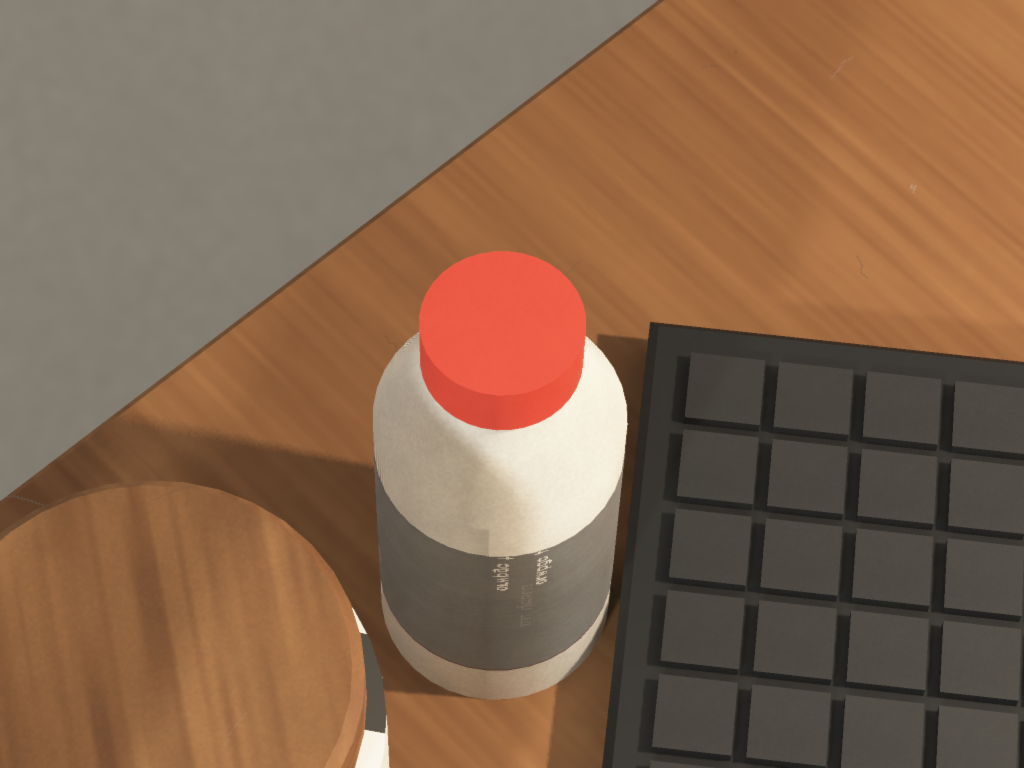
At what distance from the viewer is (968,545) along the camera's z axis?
63.0 cm

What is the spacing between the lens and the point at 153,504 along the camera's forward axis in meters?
0.502

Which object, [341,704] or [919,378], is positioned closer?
[341,704]

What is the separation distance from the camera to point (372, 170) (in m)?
1.525

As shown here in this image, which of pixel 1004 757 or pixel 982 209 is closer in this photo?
pixel 1004 757

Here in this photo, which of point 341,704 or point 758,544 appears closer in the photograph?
point 341,704

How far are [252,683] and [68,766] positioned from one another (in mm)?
32

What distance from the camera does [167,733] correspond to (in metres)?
0.482

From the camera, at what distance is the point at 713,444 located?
0.641 m

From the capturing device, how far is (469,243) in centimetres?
68.4

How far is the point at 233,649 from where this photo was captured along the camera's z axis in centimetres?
48.9

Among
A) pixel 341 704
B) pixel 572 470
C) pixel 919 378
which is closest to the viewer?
pixel 341 704

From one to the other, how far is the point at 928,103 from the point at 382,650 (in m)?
0.188

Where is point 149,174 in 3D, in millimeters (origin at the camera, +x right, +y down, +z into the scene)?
(-182, -105, 1521)

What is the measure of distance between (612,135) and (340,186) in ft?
2.719

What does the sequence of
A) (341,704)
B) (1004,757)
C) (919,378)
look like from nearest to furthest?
(341,704)
(1004,757)
(919,378)

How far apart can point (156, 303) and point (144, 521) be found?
993 mm

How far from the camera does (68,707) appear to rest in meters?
0.484

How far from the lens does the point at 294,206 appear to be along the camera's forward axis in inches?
59.59

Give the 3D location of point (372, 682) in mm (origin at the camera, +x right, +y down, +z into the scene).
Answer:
(-23, 50, 507)

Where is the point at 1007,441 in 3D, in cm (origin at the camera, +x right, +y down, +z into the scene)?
(10.5, 1.2, 64.2)

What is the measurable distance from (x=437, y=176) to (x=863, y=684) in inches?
6.32

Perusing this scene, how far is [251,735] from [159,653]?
21 mm
